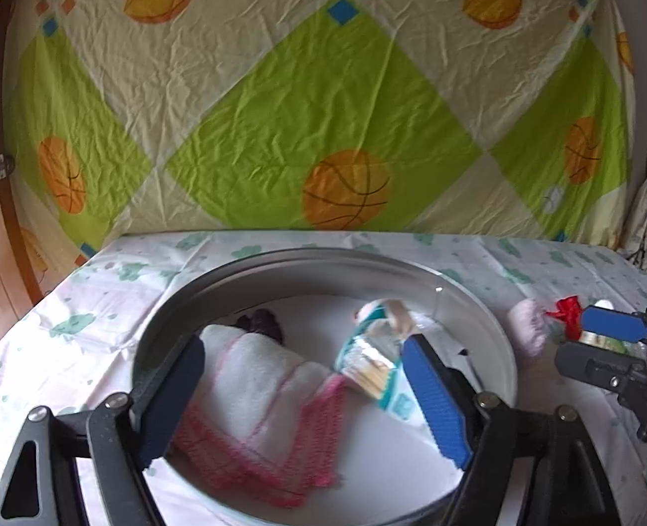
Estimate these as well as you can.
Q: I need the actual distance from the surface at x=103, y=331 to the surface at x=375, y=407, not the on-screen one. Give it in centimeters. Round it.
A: approx. 29 centimeters
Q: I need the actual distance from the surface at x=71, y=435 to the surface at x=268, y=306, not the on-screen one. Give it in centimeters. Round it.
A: approx. 27 centimeters
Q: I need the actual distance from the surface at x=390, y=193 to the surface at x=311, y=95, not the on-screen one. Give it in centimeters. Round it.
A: approx. 20 centimeters
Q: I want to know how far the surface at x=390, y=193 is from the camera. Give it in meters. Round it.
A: approx. 0.49 meters
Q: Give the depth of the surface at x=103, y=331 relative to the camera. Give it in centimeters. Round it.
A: approx. 27 centimeters
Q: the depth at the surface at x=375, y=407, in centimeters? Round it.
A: approx. 21 centimeters
